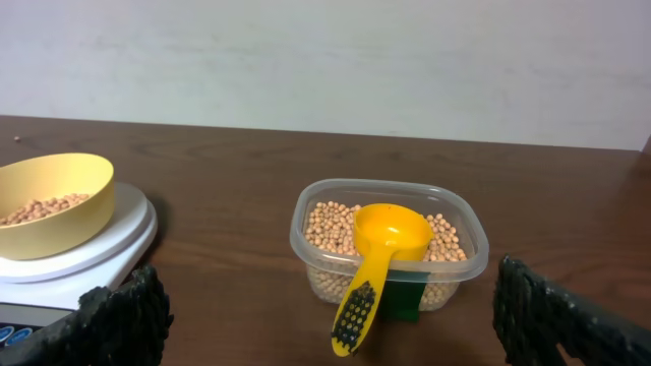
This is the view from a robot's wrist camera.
lateral offset of the yellow scoop at (392, 234) from the gripper fingers? Answer in meters.
The off-center distance of the yellow scoop at (392, 234) from the gripper centerline is 0.059 m right.
How far must the end effector move forward until its tips are level with the yellow scoop at (392, 234)? Answer in meters.
Depth-wise, along the approach, the yellow scoop at (392, 234) lies in front of the fingers by 0.168 m.
Is the bowl at (48, 177) to the gripper's left or to its right?
Measured against the claw, the bowl at (48, 177) lies left.
How far apart are the jaw tips and the scale at (44, 284)? Answer in meters.
The distance from the fingertips to the scale at (44, 284) is 0.294 m.
